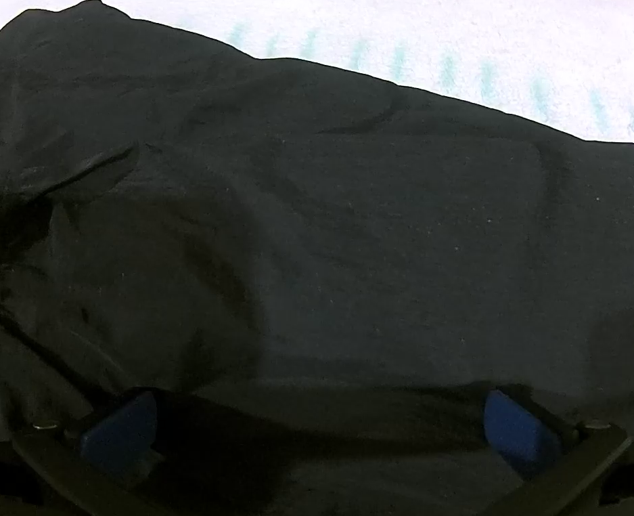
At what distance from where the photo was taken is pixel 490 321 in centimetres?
13.2

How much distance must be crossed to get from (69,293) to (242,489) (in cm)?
7.5

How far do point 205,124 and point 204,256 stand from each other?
0.062 m

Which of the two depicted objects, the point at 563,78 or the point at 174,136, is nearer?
the point at 174,136

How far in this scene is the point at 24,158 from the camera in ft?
0.510

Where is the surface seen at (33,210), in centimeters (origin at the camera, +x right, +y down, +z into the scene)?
(-9.4, -1.7, 14.8)

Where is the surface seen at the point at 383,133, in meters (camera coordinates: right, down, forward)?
(0.021, -0.040, 0.158)

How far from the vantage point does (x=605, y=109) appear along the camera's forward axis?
0.640ft

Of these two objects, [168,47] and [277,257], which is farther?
[168,47]

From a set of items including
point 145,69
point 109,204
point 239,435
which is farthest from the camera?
point 145,69

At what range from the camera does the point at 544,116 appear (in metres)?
0.192

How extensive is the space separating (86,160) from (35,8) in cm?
16.6

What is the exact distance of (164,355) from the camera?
0.421 feet

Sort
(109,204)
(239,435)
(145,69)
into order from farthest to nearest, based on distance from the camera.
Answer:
(145,69) > (109,204) > (239,435)

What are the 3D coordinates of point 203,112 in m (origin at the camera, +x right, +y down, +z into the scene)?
(-0.042, -0.054, 0.179)

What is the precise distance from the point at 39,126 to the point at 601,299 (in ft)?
0.691

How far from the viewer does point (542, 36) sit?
215 mm

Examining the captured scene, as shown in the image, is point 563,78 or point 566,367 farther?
point 563,78

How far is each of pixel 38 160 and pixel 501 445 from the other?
0.167 metres

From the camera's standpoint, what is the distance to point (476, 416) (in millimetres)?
123

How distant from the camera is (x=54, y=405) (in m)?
0.123

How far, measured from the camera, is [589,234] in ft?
0.456

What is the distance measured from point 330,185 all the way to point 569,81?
138 mm
